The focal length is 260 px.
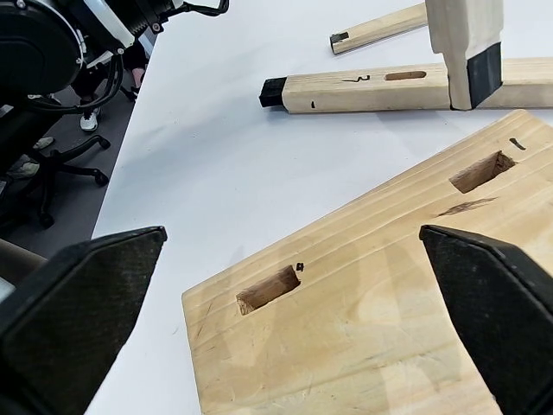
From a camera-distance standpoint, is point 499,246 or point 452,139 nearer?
point 499,246

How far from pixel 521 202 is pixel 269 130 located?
204mm

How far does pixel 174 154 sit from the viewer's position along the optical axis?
0.926 feet

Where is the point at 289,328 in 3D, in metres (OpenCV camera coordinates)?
(0.001, 0.054, 0.131)

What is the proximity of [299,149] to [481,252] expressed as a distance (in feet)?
0.61

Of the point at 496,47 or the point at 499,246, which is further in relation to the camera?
the point at 496,47

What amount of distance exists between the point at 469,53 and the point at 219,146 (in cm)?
21.5

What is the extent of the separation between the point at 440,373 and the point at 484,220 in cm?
7.8

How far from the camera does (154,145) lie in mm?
301

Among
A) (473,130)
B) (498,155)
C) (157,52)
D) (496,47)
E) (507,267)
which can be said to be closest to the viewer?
(507,267)

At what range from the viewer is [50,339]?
5.2cm

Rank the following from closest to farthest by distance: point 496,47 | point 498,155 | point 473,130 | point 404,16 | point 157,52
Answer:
point 496,47 → point 498,155 → point 473,130 → point 404,16 → point 157,52

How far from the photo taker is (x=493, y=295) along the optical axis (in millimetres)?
64

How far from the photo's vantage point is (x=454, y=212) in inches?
5.59

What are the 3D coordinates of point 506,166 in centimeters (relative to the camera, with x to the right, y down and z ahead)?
(12.7, -3.1, 15.3)

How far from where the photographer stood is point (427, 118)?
213 millimetres

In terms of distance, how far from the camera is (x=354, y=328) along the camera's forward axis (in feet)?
0.40

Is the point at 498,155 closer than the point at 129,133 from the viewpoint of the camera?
Yes

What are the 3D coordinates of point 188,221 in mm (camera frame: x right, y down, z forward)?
(-86, 2, 229)

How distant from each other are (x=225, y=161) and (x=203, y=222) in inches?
2.70

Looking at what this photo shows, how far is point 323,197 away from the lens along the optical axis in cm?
20.3

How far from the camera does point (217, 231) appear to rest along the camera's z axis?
21.5 cm

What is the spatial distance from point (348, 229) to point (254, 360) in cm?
8.5
